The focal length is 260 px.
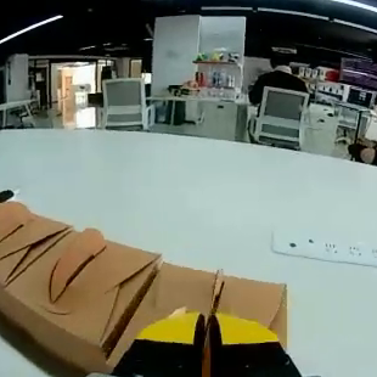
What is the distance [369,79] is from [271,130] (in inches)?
54.03

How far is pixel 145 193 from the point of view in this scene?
0.492 m

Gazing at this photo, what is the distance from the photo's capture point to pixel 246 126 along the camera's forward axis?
2947 millimetres

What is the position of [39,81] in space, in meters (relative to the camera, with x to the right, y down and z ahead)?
(-3.472, -2.476, 4.807)

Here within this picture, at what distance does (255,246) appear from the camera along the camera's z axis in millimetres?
347

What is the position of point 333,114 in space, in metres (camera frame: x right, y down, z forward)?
(1.675, -0.873, 2.548)

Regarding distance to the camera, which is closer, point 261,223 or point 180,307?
point 180,307

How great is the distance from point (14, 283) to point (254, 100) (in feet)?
8.476

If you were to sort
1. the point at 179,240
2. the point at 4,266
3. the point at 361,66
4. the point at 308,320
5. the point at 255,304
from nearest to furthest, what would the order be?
the point at 255,304 → the point at 4,266 → the point at 308,320 → the point at 179,240 → the point at 361,66

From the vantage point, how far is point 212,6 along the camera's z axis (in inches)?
161.26

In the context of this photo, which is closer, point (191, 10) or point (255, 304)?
point (255, 304)

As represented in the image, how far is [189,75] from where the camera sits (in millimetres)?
4808

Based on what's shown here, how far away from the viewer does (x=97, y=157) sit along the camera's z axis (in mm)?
703

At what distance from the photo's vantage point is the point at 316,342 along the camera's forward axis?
194 millimetres

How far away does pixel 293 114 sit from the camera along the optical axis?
2.285 meters

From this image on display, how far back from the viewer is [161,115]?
429.1 cm

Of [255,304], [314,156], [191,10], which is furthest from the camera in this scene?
[191,10]

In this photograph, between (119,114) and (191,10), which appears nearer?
(119,114)

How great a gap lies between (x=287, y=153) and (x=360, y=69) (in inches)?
96.40

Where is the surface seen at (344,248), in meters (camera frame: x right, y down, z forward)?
(0.239, 0.092, 0.332)

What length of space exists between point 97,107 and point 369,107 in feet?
14.583

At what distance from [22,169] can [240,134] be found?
2656mm

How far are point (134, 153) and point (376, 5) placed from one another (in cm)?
406.5
